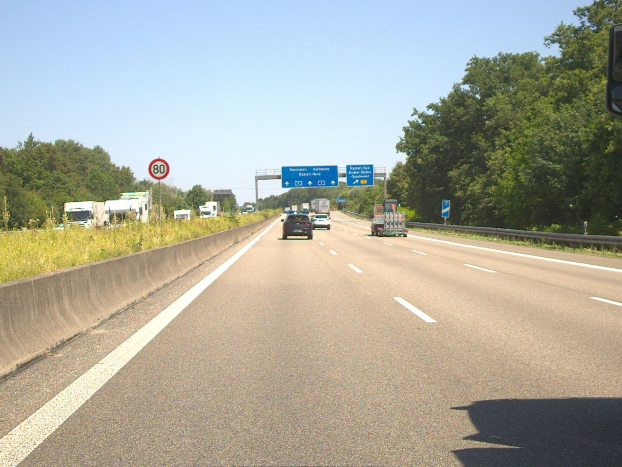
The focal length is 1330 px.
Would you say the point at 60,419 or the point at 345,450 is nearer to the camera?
the point at 345,450

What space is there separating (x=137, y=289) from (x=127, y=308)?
2.46 m

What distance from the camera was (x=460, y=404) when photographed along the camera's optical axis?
11236mm

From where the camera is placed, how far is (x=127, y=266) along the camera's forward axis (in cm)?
2266

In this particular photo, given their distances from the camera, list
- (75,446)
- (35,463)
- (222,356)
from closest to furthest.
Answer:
1. (35,463)
2. (75,446)
3. (222,356)

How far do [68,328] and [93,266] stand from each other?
466 centimetres

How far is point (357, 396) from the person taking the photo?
1171 cm

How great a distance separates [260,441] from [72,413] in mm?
2022

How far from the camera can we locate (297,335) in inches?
707

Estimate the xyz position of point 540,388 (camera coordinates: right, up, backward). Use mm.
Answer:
(2109, -1419, -12284)

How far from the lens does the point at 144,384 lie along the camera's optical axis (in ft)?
41.1

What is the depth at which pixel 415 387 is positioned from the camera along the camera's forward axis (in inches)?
489

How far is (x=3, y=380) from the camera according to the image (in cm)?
1194

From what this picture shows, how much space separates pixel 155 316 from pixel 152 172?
25126 millimetres

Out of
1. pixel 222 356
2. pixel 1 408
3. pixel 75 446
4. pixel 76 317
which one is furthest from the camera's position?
pixel 76 317

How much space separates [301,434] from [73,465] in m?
1.91

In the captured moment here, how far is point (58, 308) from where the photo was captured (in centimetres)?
1572

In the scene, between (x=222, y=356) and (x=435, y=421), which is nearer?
(x=435, y=421)

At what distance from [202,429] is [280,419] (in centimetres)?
71

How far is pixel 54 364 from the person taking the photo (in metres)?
14.2

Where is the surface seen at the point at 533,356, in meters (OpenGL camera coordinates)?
(2.53, -1.39, -15.22)

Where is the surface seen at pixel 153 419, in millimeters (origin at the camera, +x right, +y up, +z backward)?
(-1213, -1420, -10256)

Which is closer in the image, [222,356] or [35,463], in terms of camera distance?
[35,463]
